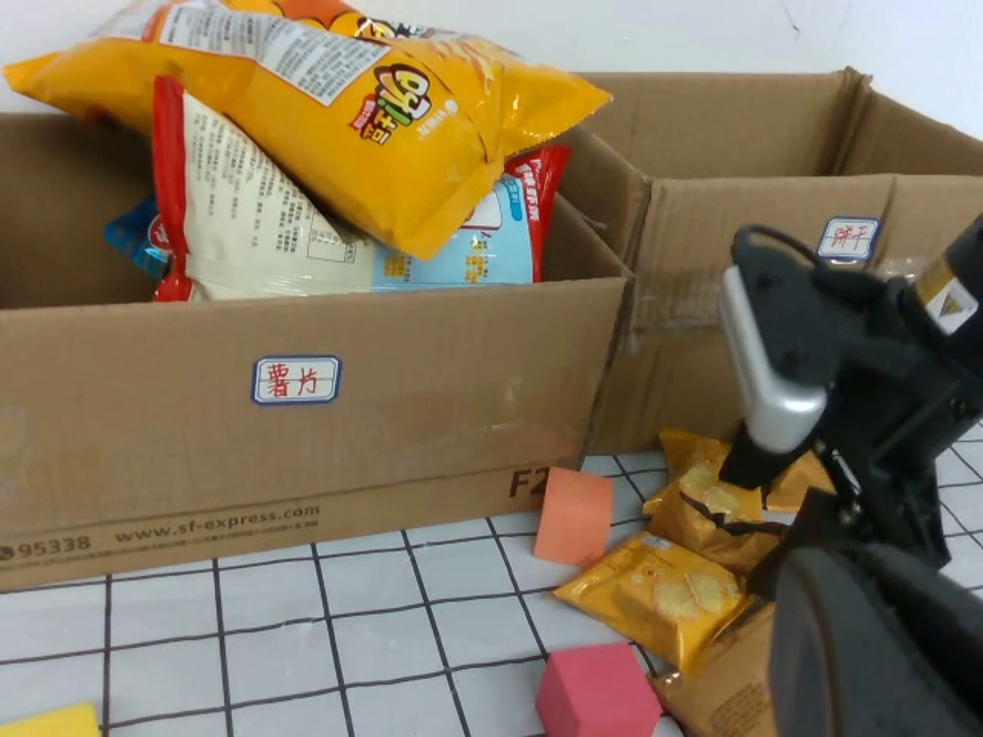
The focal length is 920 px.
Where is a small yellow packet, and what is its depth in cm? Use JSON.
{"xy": [653, 591], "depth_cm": 45.2}
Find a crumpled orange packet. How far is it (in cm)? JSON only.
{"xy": [707, 501], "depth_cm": 52.6}
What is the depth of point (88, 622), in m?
0.434
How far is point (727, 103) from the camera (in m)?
0.662
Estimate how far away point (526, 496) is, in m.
0.531
